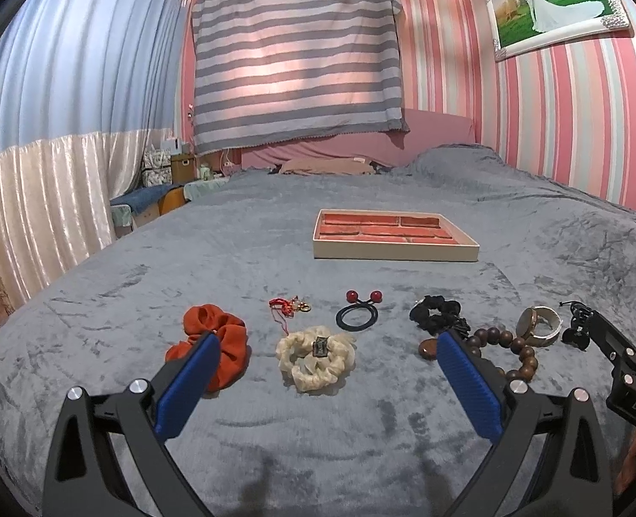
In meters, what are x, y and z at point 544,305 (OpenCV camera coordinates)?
(0.362, 0.078, 0.301)

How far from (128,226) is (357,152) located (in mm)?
1802

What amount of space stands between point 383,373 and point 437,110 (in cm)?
237.4

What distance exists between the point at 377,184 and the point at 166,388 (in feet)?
4.412

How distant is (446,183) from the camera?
4.083 ft

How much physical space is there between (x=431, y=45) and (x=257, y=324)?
102.26 inches

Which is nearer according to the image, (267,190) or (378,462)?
(378,462)

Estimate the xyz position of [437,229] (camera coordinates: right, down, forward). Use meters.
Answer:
(0.314, -0.075, 0.641)

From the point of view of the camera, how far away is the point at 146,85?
1.458m

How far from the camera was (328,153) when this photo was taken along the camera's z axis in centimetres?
195.8

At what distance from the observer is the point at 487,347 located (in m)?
0.254

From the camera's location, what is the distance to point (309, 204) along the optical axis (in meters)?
0.903

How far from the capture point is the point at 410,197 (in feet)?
3.357

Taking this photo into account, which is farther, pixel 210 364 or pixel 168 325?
pixel 168 325

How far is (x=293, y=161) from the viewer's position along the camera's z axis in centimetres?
193.7

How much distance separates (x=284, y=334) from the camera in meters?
0.293

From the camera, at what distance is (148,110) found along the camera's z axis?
5.297ft

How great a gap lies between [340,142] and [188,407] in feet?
6.888

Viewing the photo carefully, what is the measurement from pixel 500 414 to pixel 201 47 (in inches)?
104.83

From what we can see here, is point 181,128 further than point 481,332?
Yes

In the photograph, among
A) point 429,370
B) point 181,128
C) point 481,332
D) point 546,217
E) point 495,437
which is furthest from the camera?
point 181,128

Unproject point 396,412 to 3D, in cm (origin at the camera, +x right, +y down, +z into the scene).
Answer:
(6.5, 13.0, 18.8)

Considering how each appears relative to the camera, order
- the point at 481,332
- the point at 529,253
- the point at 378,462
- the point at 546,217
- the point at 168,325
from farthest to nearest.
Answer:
the point at 546,217, the point at 529,253, the point at 168,325, the point at 481,332, the point at 378,462
